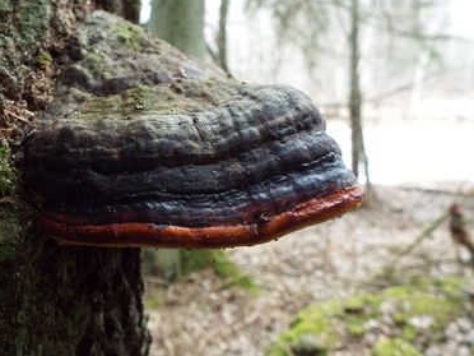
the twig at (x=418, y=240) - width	1.4 centimetres
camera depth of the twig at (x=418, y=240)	153.9 centimetres
